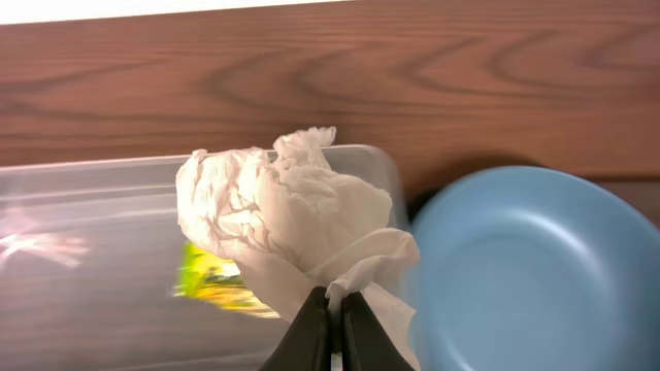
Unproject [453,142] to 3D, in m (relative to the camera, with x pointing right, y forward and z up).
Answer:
(0.113, 0.314, 0.041)

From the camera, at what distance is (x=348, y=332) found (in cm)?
6.8

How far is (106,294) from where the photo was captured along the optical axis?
0.262 meters

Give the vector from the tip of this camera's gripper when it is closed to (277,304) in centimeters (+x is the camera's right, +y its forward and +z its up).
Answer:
(-1.7, 1.3, -0.5)

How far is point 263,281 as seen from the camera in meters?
0.110

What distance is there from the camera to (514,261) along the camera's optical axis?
273 mm

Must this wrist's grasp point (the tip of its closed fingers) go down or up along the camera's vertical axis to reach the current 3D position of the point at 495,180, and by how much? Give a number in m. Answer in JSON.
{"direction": "up", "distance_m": 0.038}

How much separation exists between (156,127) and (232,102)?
0.075m

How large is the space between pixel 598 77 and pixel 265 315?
1.306 ft

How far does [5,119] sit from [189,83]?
174 mm

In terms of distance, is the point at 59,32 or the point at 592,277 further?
the point at 59,32

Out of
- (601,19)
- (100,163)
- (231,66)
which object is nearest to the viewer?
(100,163)

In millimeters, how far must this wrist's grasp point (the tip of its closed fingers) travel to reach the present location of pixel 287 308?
19

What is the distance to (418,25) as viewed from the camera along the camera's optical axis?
36.3cm

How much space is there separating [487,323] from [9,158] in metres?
0.436

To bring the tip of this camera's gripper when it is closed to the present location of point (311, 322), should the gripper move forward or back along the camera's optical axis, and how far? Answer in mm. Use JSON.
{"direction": "back", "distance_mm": 24}

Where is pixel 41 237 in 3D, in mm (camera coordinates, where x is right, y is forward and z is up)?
(-242, 276, -43)

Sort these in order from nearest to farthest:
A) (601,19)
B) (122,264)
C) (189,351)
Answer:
1. (189,351)
2. (122,264)
3. (601,19)

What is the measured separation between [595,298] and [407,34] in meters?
0.297

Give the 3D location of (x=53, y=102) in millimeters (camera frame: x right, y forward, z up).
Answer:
(-274, 325, 82)

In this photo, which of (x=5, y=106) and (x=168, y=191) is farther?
(x=5, y=106)

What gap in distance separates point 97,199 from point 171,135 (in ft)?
0.273

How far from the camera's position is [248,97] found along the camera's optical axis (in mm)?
329

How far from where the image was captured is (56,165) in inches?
11.82

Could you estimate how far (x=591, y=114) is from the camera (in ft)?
1.073

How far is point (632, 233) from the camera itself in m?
0.240

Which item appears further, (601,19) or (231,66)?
(601,19)
